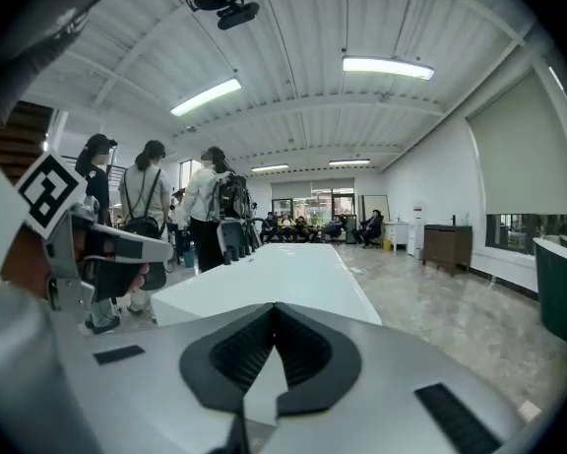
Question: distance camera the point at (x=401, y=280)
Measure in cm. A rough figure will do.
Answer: 185cm

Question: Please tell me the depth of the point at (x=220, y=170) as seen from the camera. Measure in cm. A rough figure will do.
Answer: 122cm

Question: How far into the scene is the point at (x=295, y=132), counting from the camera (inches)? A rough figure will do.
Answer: 130in

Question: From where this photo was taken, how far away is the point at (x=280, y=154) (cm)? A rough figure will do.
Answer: 433cm

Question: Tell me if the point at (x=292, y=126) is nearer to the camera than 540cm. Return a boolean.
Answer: True

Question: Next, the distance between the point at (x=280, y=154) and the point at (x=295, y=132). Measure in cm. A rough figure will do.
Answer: 111cm

